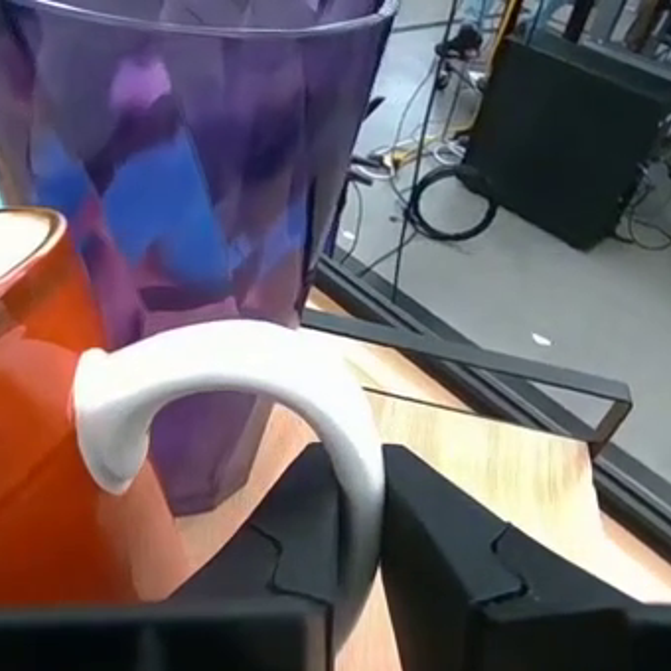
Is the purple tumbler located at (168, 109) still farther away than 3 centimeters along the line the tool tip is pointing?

No

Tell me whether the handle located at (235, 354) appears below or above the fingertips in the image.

The handle located at (235, 354) appears above the fingertips in the image.

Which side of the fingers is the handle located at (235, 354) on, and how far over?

Estimate: 2.0 centimeters left.

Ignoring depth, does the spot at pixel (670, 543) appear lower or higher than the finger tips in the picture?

In the picture, the spot at pixel (670, 543) appears lower than the finger tips.

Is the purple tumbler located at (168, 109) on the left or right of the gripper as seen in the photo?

That's left.

